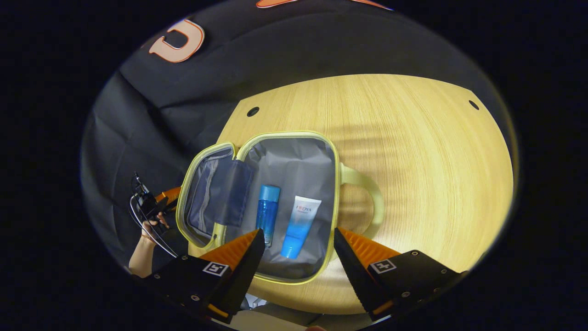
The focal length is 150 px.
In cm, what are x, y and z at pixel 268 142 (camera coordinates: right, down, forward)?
(-5.6, -6.5, 30.6)

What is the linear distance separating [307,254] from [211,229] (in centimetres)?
22.9

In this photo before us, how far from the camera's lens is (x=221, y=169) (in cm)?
35.9

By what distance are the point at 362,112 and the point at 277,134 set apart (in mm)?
231

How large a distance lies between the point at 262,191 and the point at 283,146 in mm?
108

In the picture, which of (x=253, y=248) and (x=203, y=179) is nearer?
(x=253, y=248)

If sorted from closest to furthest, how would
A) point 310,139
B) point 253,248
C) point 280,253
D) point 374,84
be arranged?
point 253,248 < point 280,253 < point 310,139 < point 374,84

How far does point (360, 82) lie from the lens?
37.1 centimetres

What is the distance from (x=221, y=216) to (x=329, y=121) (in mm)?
343

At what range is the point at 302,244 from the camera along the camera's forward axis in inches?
8.11

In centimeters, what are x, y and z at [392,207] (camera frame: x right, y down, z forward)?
(17.1, 7.5, 21.2)

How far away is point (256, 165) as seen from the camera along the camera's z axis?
32.5cm

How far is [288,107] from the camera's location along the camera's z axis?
0.440 meters

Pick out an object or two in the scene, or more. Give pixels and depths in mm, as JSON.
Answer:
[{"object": "light wooden table", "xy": [414, 151], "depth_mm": 231}, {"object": "blue bottle", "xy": [267, 209], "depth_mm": 251}, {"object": "tube", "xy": [299, 223], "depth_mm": 224}, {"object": "open suitcase", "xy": [294, 160], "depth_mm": 303}]

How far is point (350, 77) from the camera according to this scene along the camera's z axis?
396 mm

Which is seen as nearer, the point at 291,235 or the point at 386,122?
the point at 291,235

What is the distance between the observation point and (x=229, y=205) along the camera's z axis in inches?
9.74

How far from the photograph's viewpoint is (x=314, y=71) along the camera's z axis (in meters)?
0.394
